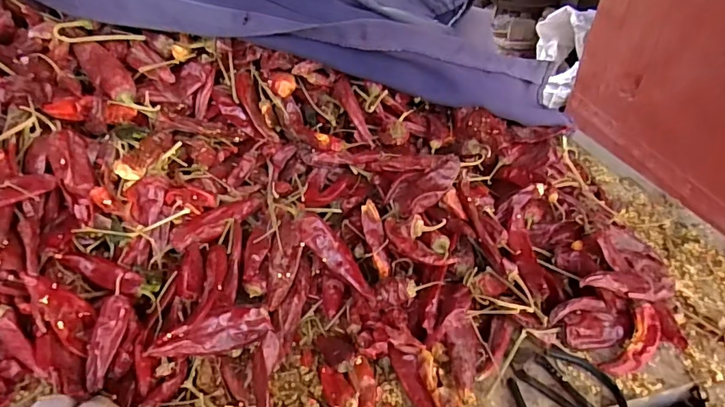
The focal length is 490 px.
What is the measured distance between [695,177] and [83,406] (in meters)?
1.553

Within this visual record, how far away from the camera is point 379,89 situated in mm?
541

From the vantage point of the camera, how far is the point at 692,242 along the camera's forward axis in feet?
2.162

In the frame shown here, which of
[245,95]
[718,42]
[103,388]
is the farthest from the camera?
[718,42]

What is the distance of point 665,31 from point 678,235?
1005mm

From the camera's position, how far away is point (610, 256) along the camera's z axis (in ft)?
1.767

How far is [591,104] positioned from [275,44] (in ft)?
5.141

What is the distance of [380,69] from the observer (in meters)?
0.542

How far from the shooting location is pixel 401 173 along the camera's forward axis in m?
0.542

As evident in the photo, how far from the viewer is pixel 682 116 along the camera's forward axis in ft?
4.543

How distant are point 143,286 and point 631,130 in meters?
1.595

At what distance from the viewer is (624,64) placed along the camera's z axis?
1582 millimetres

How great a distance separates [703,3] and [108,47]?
1.413m

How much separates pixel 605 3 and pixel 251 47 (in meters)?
1.484

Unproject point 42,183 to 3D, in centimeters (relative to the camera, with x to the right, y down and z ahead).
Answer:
(-30.8, -1.9, 46.9)

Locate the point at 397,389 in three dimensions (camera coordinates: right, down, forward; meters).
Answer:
(0.033, 0.179, 0.467)

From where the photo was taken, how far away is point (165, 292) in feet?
1.573

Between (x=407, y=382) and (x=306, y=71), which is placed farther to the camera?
(x=306, y=71)

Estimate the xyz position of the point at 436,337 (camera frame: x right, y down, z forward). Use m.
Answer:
(0.071, 0.131, 0.474)

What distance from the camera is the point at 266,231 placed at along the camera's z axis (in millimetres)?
519

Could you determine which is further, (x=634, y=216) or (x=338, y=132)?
(x=634, y=216)

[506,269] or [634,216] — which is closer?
[506,269]

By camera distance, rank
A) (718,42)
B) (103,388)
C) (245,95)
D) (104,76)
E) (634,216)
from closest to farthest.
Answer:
(103,388), (104,76), (245,95), (634,216), (718,42)
